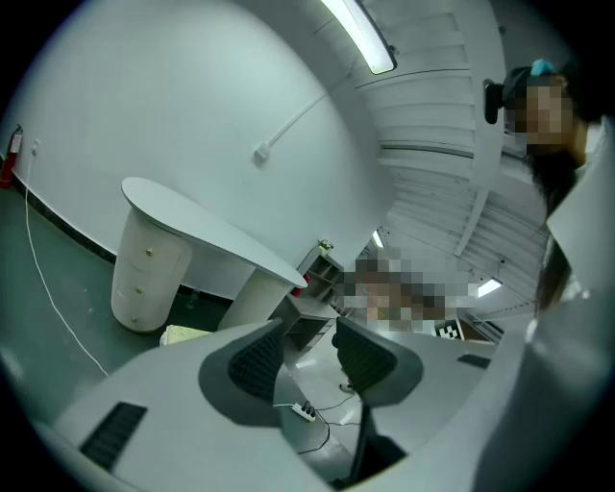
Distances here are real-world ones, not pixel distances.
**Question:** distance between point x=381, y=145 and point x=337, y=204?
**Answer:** 1.050 m

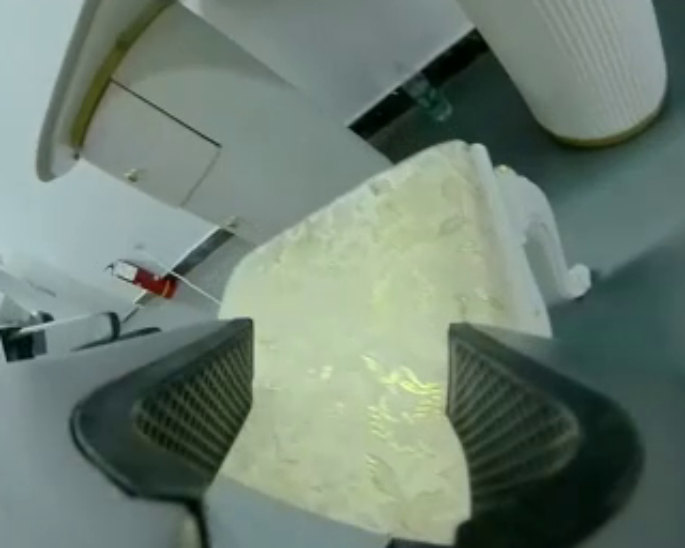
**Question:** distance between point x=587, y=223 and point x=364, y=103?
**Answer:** 0.751 m

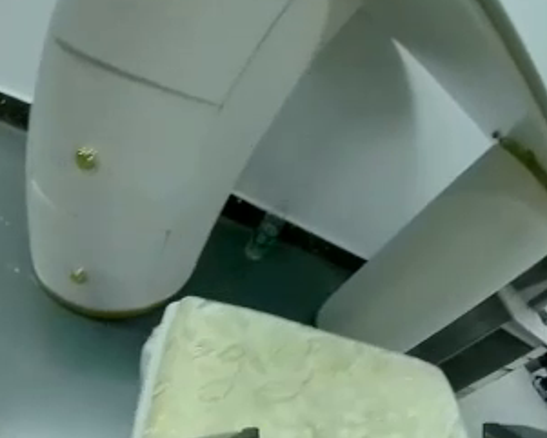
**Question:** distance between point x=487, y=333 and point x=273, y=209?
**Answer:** 0.964 m

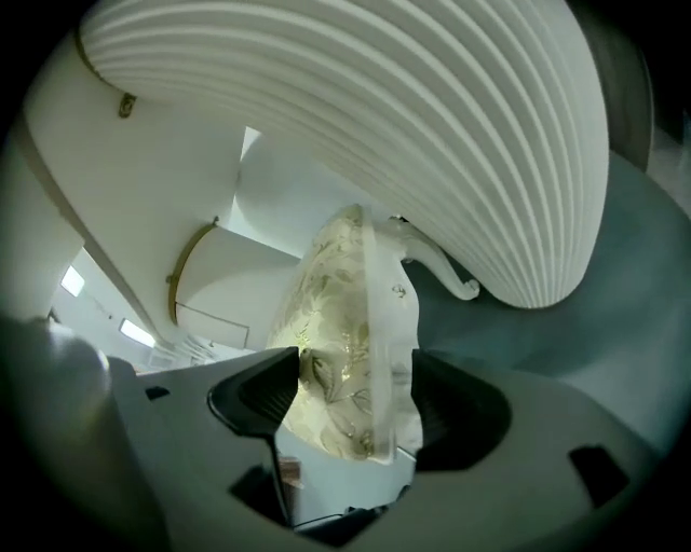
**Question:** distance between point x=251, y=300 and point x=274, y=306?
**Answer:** 0.068 m

